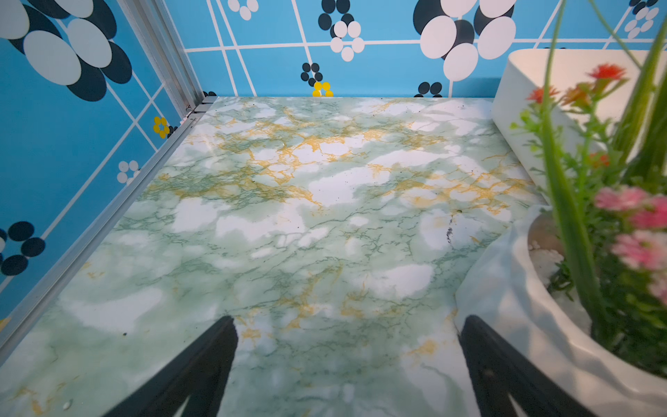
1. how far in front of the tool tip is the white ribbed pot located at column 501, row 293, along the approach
2.5cm.
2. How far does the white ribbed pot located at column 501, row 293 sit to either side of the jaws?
8.2cm right.
